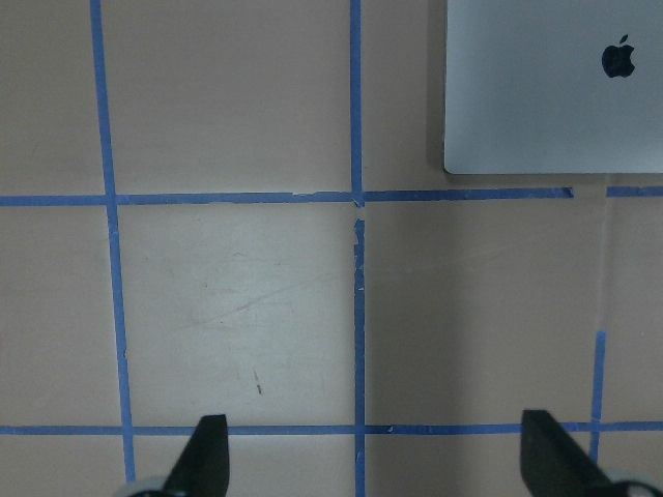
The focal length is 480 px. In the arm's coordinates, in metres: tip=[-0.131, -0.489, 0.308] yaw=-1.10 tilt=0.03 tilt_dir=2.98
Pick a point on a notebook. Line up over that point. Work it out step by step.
Notebook: pixel (554, 92)
Spot straight below the gripper: (353, 267)
Offset right in the picture ≈ 0.184 m
Offset up in the picture ≈ 0.162 m
Picture right, in the arm's axes = (cos(yaw), sin(yaw)) = (cos(-1.10), sin(-1.10)) = (0.454, -0.891)
Picture up, in the arm's axes = (-sin(yaw), cos(yaw)) = (0.891, 0.454)
Move = offset right · picture right + offset up · picture up = 0.184 · (0.454, -0.891) + 0.162 · (0.891, 0.454) = (0.228, -0.090) m
Goal = tip + move = (-0.131, -0.489) + (0.228, -0.090) = (0.097, -0.579) m
Length of the move = √(0.228² + (-0.090)²) = 0.245 m
Already lined up (within 0.02 m)? 0.245 ≥ 0.02, so no
